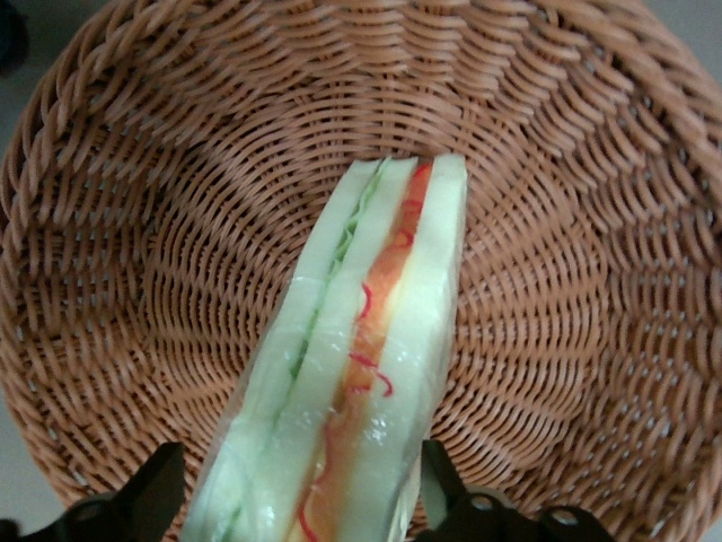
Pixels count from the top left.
<question>What's the distance to point 690,26 from the camera position? Use m. Round it. Reply in plain English.</question>
<answer>That's 0.17 meters.</answer>
<question>So how far away from us is point 536,45 in this picture? Use m. Round it. Reply in plain English.</question>
<answer>I'd estimate 0.14 meters.</answer>
<question>What's the depth of point 51,88 in this frame? Use m. Round it. Reply in plain English.</question>
<answer>Roughly 0.15 meters from the viewpoint.</answer>
<question>how far point 491,115 from point 685,228
Use m. Round it. Reply in plain English.</question>
<answer>Around 0.08 meters, point to point.</answer>
<question>I'd like to know which is nearer the camera: point 685,228 or point 560,197. Reply in plain English.</question>
<answer>Should be point 685,228.</answer>
<question>From where this photo was taken, how far away is point 491,115? Use m. Round it. Reply in plain English.</question>
<answer>About 0.18 meters from the camera.</answer>
